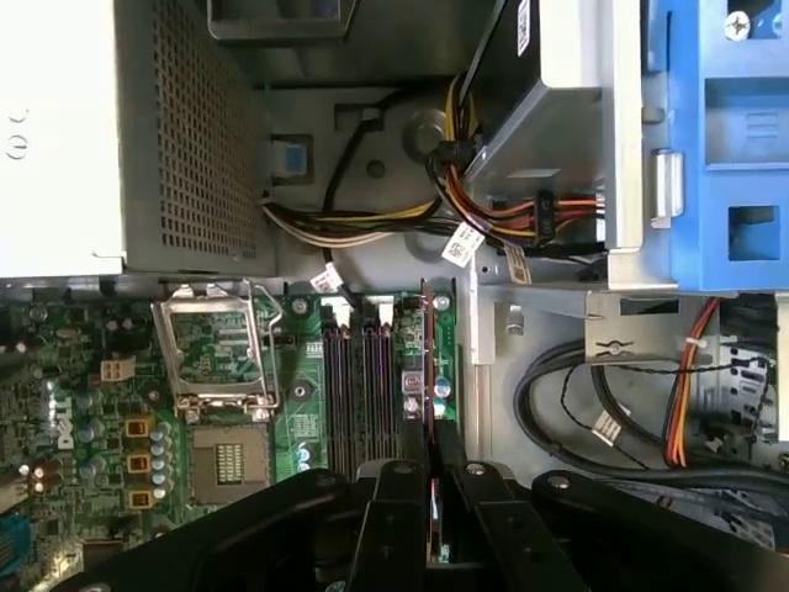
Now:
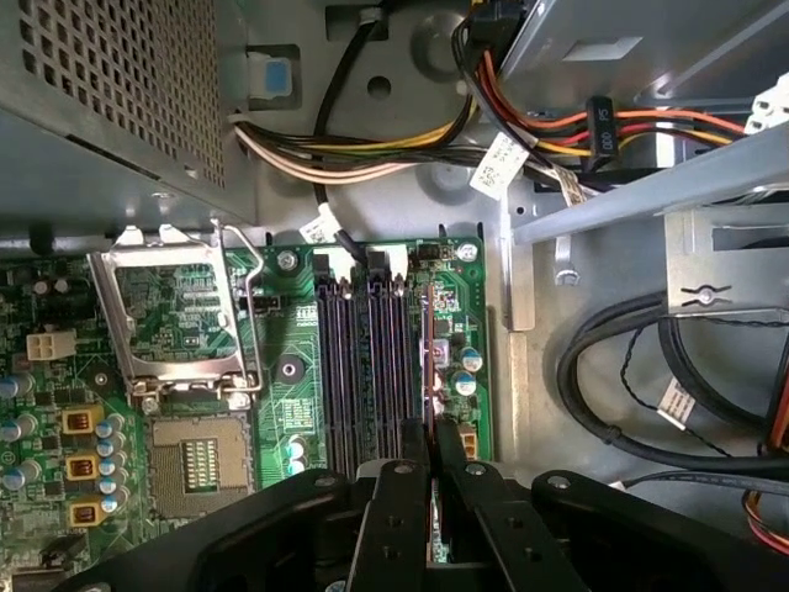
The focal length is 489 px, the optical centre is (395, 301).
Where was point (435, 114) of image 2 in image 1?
[420, 190]
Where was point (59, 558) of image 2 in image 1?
[120, 532]
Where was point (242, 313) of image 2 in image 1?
[264, 347]
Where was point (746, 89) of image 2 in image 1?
hidden
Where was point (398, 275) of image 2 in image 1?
[386, 323]
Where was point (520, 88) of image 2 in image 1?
[481, 185]
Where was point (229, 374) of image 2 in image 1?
[254, 394]
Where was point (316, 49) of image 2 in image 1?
[326, 138]
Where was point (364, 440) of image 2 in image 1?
[357, 448]
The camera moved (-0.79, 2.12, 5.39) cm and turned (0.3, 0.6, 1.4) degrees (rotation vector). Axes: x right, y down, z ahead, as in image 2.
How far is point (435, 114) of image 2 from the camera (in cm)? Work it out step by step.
In image 1: (420, 190)
Lens distortion: small
With the camera's turn undone = (420, 190) rotated by (-0.3, -0.6, -1.4) degrees = (412, 192)
Parallax in y = 192 - 114 = 78 px
Pixels from centre = 192 - 301 = -109 px
Depth = (focal length * move down - pixels from centre * move ahead) / parallax = (489 * 2.12 - (-109) * 5.39) / 78 = (1036.68 - (-587.51)) / 78 = 1624.19 / 78 = 20.8 cm
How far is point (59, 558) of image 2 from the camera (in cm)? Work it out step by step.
In image 1: (120, 532)
Lens distortion: small
With the camera's turn undone = (120, 532) rotated by (-0.3, -0.6, -1.4) degrees = (118, 543)
Parallax in x = 118 - 59 = 59 px
Pixels from centre = 118 - 395 = -277 px
Depth = (focal length * move right - pixels from centre * move ahead) / parallax = (489 * (-0.79) - (-277) * 5.39) / 59 = (-386.31 - (-1493.03)) / 59 = 1106.72 / 59 = 18.8 cm
